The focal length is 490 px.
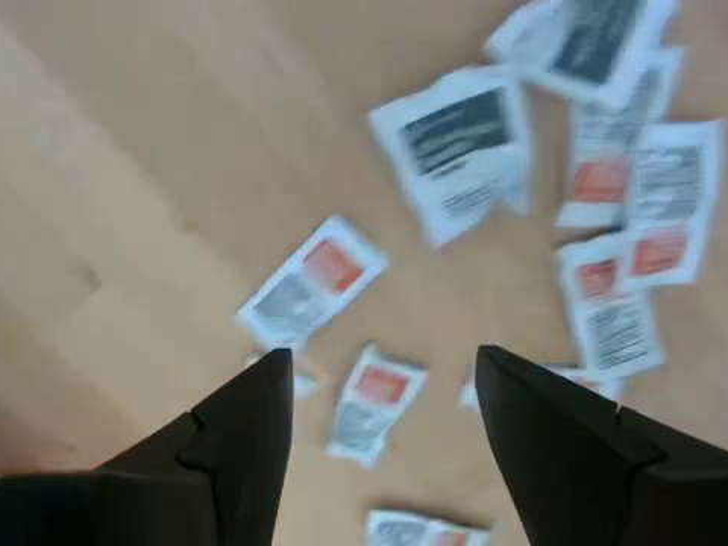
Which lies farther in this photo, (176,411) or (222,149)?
(176,411)

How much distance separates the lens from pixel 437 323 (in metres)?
0.21

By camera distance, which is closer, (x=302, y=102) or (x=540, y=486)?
(x=540, y=486)

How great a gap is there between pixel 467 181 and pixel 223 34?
0.10 meters

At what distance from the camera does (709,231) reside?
18.8 centimetres

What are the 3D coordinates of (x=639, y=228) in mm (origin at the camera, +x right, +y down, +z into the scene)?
(102, -17, 187)

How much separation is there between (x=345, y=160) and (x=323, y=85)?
27 mm

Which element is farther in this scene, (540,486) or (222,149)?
(222,149)

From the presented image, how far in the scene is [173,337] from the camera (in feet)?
0.70

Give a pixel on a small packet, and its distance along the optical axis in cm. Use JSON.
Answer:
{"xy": [375, 402], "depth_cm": 21.9}

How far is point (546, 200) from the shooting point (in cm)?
18.6

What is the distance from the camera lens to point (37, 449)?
0.781ft

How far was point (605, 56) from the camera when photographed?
0.17m

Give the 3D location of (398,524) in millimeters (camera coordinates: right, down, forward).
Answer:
(17, 125, 243)

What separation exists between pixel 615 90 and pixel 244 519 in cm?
17.4

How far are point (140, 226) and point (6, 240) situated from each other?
2.40 inches

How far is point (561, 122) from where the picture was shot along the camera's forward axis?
17.5 cm

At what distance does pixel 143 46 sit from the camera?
171mm
